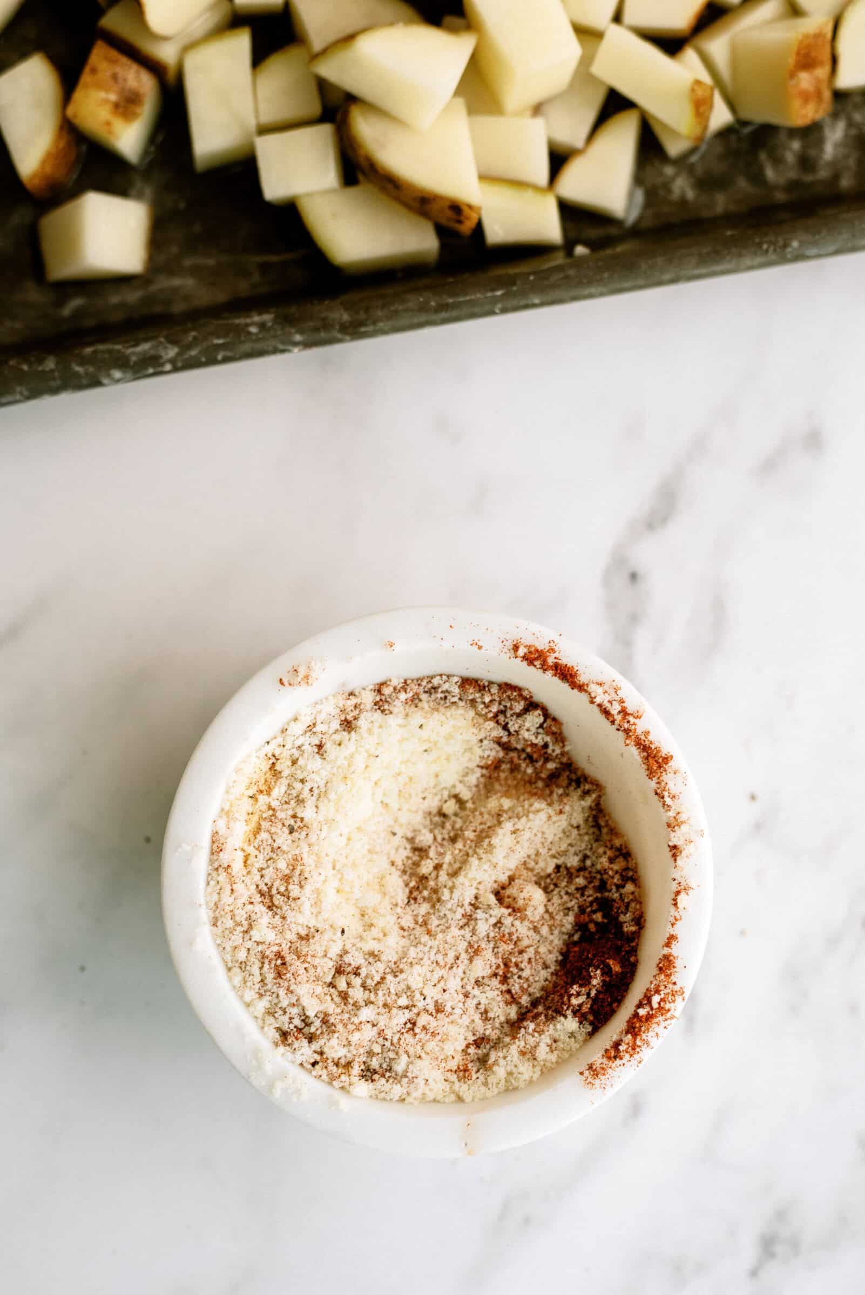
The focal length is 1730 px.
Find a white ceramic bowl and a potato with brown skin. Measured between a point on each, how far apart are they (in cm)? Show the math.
White ceramic bowl: pixel (593, 743), depth ≈ 29.6 cm
Potato with brown skin: pixel (417, 162), depth ≈ 31.3 cm
Difference in the image plane ≈ 10.9 cm
Depth difference = 31.3 - 29.6 = 1.7 cm
Straight-line distance = √(difference in the image plane² + depth difference²) = √(10.9² + 1.7²) = 11.0 cm
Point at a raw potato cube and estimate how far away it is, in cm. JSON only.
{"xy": [400, 69], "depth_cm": 30.6}
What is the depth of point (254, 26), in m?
0.326
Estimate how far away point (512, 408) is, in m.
0.330
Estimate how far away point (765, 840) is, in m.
0.336
